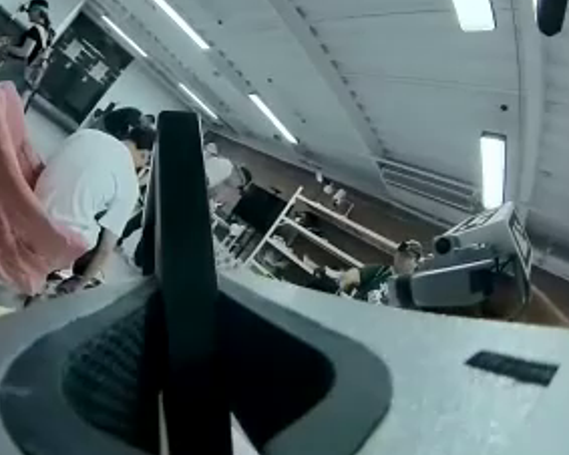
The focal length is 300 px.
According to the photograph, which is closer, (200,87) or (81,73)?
(81,73)

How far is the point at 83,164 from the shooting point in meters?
1.007

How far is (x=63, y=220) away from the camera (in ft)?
3.172

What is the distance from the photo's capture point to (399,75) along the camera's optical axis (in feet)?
7.556

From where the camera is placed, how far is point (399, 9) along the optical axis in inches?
66.32

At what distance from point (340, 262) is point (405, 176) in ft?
4.255

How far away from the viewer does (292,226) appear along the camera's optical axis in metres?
4.328

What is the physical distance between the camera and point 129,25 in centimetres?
281.6

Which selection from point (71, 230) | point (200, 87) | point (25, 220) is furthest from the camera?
point (200, 87)

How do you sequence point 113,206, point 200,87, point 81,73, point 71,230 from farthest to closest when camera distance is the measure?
point 200,87 > point 81,73 > point 113,206 > point 71,230

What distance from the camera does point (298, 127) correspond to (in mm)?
4028

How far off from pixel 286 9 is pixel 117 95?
99.51 inches

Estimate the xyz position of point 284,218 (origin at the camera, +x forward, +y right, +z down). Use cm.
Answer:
(430.4, 0.3, -11.9)

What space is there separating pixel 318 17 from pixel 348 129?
1.571 m

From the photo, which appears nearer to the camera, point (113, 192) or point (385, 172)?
point (113, 192)

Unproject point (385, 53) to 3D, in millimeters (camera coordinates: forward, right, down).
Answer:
(2140, 844, -1244)

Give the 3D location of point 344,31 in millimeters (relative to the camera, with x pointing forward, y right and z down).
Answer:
(2100, 558, -1444)

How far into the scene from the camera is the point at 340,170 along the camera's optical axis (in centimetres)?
418.4

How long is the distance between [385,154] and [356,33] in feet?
5.798

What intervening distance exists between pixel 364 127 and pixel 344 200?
1114 mm

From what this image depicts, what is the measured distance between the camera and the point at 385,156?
365.3 cm

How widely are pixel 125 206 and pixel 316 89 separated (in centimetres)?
251.8

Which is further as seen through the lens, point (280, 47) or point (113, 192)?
point (280, 47)
